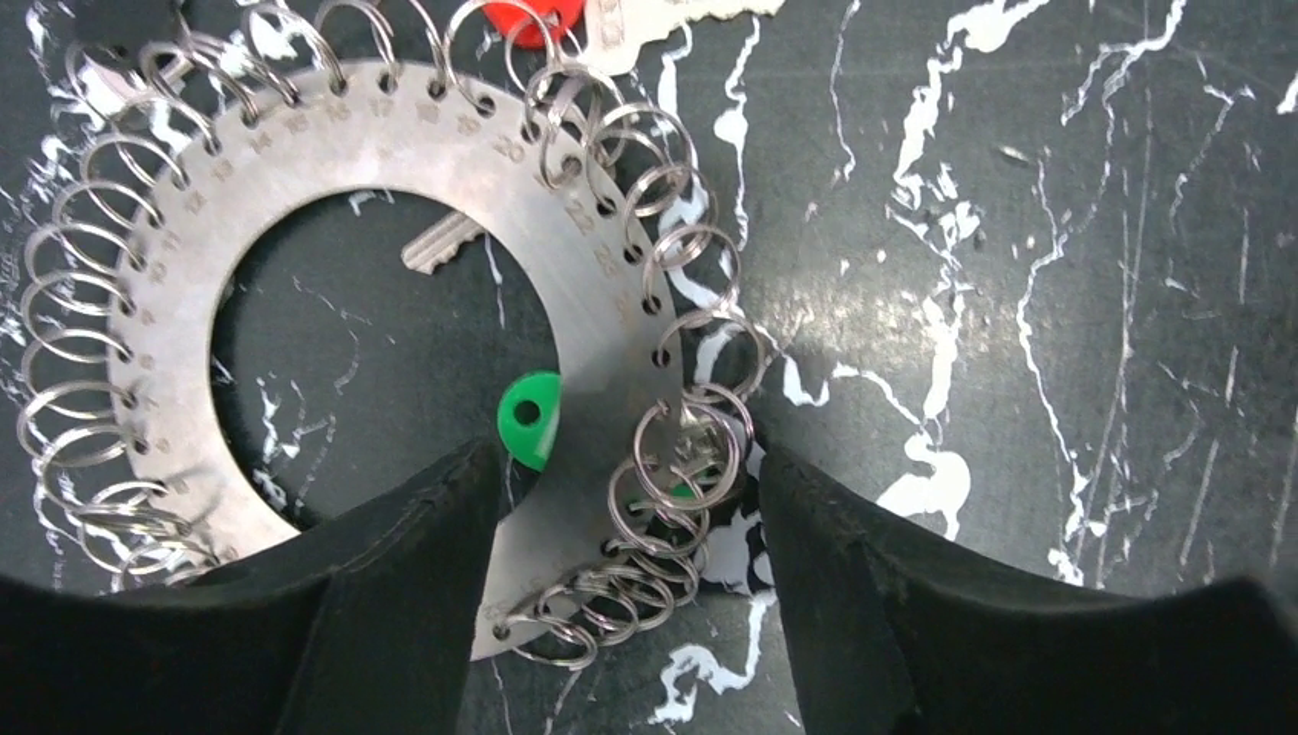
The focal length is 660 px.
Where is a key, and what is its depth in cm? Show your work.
Pixel: (430, 251)
Edges: (407, 266), (473, 221)
Span in the image = √((473 − 407)² + (266 − 221)²) = 80 px
Real span ≈ 1.9 cm
Depth = focal length × real span / span in the image = 660 × 1.9 / 80 = 15.7 cm
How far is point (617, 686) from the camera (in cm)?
16.2
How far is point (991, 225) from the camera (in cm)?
14.2
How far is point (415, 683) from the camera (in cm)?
9.6
